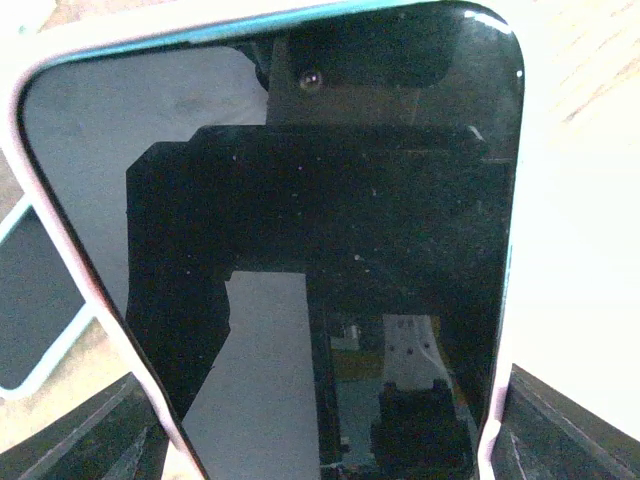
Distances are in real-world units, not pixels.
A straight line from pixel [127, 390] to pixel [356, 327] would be 5 cm long.
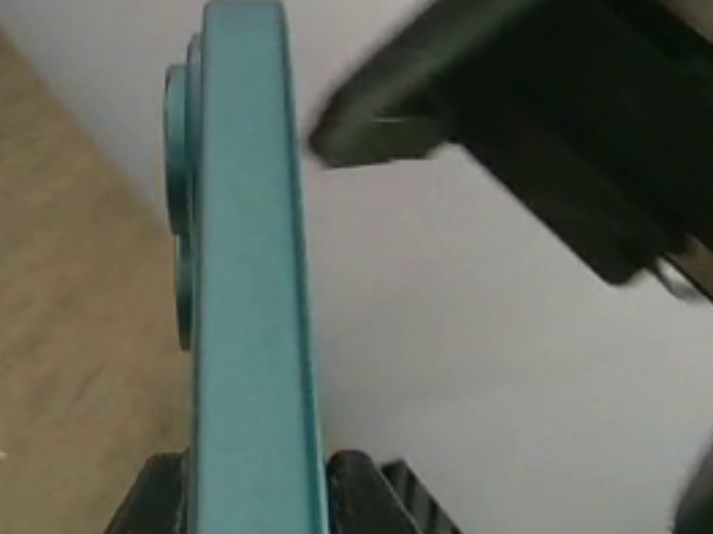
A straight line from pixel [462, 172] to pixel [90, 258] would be 28 cm long.
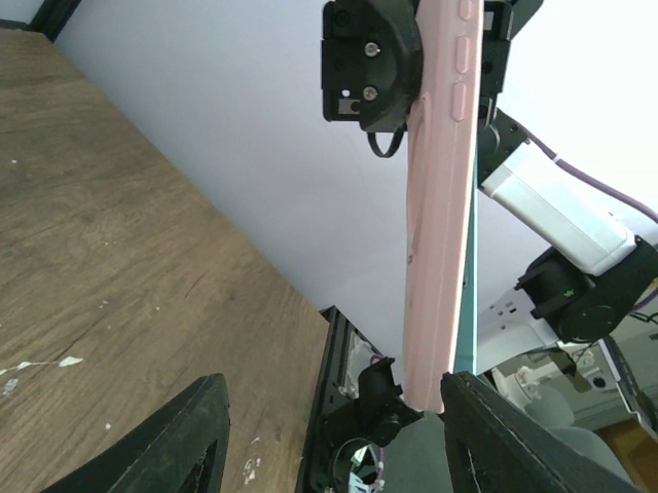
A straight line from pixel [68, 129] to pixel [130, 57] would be 23 cm long.
